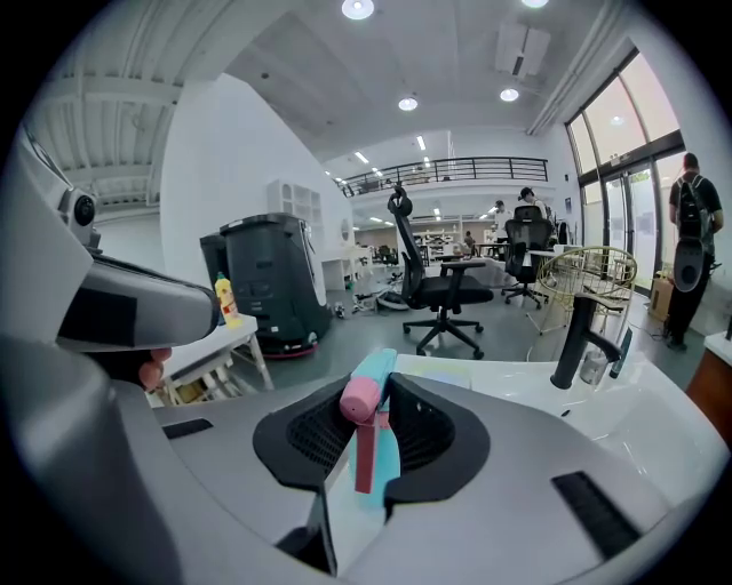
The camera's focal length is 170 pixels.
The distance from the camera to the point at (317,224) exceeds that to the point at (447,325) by 1.59 m.
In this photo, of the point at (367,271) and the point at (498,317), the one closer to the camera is the point at (498,317).
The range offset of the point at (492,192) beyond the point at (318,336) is 2.71 m.
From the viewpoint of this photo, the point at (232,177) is 1.41 m away.
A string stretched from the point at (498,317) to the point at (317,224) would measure 2.89 m.
